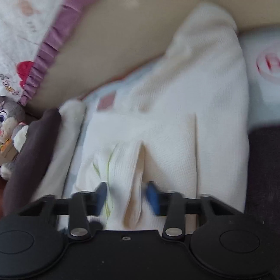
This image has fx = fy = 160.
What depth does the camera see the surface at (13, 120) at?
roughly 543 millimeters
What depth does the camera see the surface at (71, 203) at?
roughly 77 millimeters
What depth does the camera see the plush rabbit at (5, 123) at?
roughly 527 millimeters
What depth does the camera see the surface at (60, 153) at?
roughly 367 millimeters
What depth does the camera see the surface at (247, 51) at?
roughly 194 millimeters
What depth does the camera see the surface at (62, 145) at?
roughly 375 millimeters
